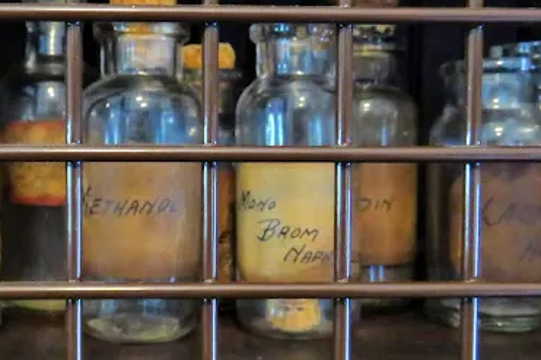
What's the depth to the bottle neck at <142, 54>? Answer in a sentence.
Seen from the camera, the bottle neck at <142, 54> lies at a depth of 56 cm.
What's the depth to the small glass vial at <37, 180>? Answer in a sentence.
Seen from the camera, the small glass vial at <37, 180> lies at a depth of 58 cm.
What's the depth to the spot at <44, 200>? Answer in a sentence.
Seen from the camera, the spot at <44, 200> lies at a depth of 58 cm.
What's the depth to the spot at <156, 312>? Answer in a sentence.
Seen from the camera, the spot at <156, 312> lies at a depth of 56 cm.
